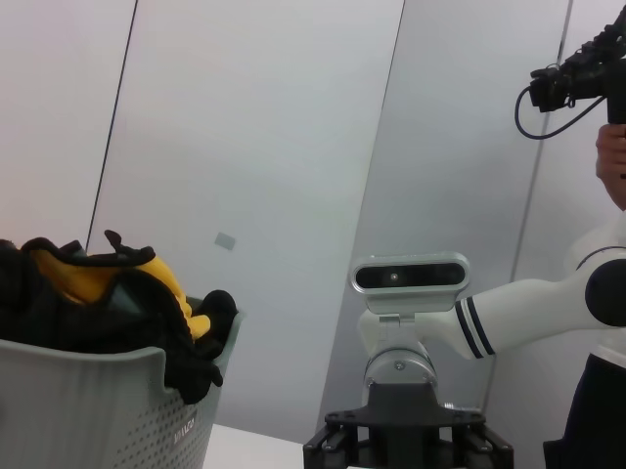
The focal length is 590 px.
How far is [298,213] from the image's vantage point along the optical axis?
916 millimetres

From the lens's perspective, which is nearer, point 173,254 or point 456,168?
point 173,254

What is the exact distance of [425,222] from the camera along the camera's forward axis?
1436 millimetres

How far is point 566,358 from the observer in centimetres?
141.8

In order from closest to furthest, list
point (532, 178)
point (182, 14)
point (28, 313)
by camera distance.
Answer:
point (28, 313) < point (182, 14) < point (532, 178)

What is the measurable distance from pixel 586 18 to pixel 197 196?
1064mm

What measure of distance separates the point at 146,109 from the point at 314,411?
0.522 meters

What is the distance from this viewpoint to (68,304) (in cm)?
46.3

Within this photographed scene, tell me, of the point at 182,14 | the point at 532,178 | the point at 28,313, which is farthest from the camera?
the point at 532,178

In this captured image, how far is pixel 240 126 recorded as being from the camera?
2.920ft

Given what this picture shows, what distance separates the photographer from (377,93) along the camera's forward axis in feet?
3.005

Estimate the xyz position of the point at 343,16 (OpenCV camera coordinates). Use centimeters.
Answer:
(5.6, -33.2, 89.7)

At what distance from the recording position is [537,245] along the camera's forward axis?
4.706ft

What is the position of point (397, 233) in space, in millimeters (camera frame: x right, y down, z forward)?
(220, -10, 1439)

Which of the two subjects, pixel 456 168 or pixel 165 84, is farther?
pixel 456 168

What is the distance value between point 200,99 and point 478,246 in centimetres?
82.4

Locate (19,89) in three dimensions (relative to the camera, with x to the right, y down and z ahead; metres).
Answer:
(-0.311, -0.160, 0.651)

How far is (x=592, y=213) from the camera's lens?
4.664 feet

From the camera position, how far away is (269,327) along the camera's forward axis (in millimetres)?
923

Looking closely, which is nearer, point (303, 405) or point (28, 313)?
point (28, 313)

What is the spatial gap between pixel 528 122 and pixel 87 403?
1.287 metres

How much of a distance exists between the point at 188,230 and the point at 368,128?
1.039 ft

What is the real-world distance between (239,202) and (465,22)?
33.61 inches
